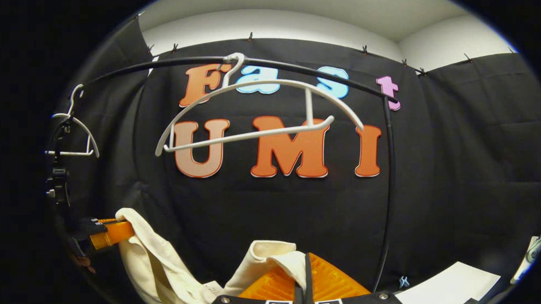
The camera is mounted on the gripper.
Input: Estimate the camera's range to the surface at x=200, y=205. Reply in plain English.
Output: Its depth is about 861 millimetres.
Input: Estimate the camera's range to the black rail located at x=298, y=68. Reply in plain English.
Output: Its depth is about 334 millimetres.
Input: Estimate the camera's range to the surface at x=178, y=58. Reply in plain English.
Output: Its depth is about 272 millimetres.
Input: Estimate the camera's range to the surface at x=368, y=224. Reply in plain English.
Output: Its depth is about 774 millimetres.
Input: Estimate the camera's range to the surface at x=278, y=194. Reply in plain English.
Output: Its depth is about 830 millimetres.
